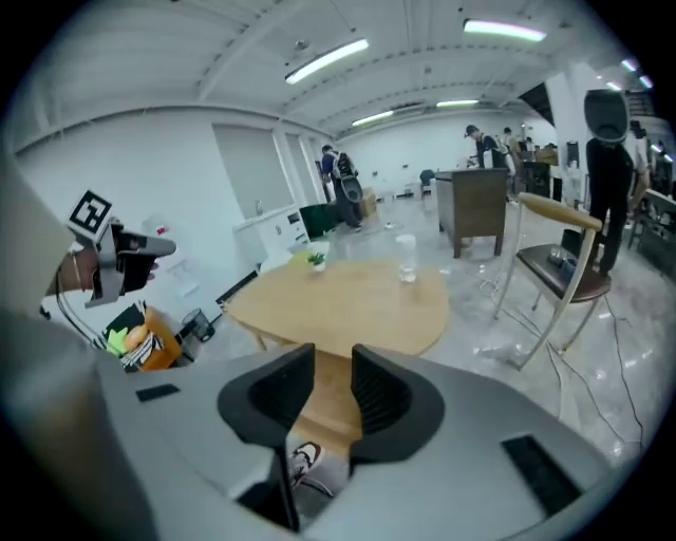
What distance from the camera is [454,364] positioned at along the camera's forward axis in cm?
57.7

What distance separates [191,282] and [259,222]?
3.427ft

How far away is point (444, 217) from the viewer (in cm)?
151.4

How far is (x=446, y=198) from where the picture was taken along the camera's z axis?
1282mm

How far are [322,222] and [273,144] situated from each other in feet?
6.826

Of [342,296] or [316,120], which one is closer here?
[342,296]

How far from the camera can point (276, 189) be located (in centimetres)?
290.0

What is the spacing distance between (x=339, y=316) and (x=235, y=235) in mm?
2163

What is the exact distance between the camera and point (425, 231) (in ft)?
6.589

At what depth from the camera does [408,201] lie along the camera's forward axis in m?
4.332

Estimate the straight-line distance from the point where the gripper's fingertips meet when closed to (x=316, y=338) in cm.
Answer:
35.5

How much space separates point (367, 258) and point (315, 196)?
314.1cm

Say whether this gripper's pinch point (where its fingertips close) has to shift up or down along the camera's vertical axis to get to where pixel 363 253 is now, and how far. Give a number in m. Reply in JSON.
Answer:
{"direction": "up", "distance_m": 0.221}

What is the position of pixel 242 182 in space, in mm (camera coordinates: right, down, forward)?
(-1486, -1345, 2161)

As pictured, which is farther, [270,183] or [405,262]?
[270,183]

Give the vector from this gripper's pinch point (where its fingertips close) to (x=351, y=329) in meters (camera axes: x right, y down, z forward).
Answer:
(0.050, 0.120, 0.315)

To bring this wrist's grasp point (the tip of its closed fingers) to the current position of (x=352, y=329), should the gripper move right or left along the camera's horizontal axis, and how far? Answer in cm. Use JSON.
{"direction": "right", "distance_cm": 5.3}

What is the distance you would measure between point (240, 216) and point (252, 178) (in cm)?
83.8

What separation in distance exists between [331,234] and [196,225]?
230.2cm

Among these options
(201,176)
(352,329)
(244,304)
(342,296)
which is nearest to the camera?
(352,329)

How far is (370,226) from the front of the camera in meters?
2.937

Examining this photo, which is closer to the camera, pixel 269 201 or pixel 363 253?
pixel 363 253

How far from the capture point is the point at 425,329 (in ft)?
1.135

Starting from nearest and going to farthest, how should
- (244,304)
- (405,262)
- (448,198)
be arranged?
1. (405,262)
2. (244,304)
3. (448,198)

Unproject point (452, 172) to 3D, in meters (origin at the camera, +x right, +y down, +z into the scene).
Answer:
(0.905, -0.725, 0.962)

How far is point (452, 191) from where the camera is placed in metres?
1.051

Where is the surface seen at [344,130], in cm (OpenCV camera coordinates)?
(32.5, -472.0, 453.6)
